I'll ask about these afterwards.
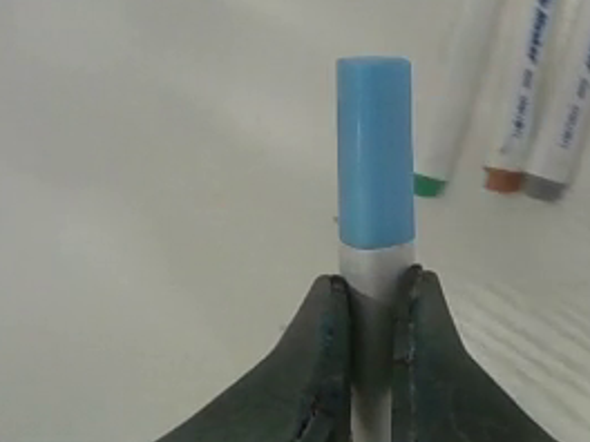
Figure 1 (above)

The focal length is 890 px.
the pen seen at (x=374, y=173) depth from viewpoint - 5.5 inches
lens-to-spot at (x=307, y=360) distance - 4.0 inches
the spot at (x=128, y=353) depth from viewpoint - 14.6 inches
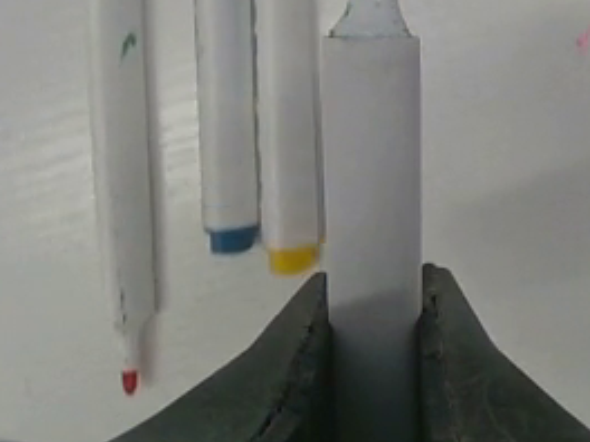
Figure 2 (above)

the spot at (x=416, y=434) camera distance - 4.6 inches
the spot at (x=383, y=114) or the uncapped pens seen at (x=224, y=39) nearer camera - the spot at (x=383, y=114)
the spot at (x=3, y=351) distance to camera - 9.4 inches
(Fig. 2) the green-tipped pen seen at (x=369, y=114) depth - 4.3 inches
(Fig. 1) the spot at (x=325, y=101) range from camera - 12.2 inches
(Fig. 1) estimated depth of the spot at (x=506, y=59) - 10.3 inches
